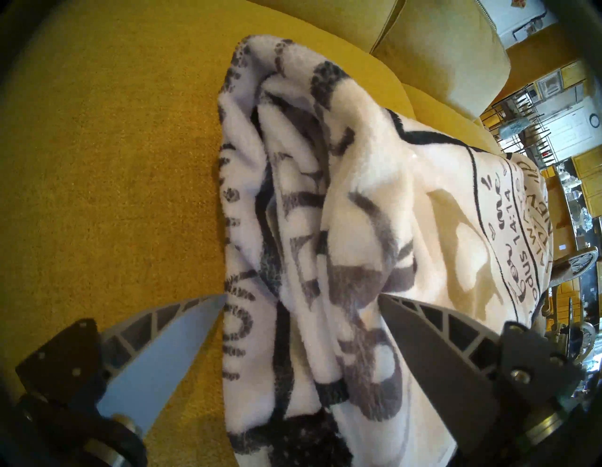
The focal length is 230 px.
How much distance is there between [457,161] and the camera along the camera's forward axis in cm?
21.9

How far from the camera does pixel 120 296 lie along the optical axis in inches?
4.08

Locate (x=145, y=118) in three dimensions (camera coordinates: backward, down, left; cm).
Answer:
(-12.8, -7.3, 9.7)

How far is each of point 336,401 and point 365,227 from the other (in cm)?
8.6

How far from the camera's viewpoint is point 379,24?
1.247 ft

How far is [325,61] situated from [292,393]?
0.155m

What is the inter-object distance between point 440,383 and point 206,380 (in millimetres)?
112

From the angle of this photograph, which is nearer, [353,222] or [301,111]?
[353,222]

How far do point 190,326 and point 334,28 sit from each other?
473 millimetres

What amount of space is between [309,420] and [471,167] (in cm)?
28.7

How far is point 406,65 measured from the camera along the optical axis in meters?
0.478

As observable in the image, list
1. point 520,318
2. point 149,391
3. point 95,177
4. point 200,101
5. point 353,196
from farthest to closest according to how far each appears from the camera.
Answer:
1. point 520,318
2. point 200,101
3. point 95,177
4. point 353,196
5. point 149,391

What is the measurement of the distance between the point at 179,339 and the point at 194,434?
0.245 ft

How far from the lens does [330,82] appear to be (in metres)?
0.082

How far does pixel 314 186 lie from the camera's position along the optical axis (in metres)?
0.125

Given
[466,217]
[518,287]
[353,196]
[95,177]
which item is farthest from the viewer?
[518,287]

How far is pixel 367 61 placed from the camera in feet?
1.097

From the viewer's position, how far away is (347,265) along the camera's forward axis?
9.3 centimetres

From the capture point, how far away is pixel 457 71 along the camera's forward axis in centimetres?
50.4

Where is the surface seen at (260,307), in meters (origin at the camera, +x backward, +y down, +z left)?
(-0.123, 0.040, 0.022)

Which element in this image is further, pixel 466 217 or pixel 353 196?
pixel 466 217

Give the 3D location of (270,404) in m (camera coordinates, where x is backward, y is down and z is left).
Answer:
(-0.107, 0.087, 0.016)
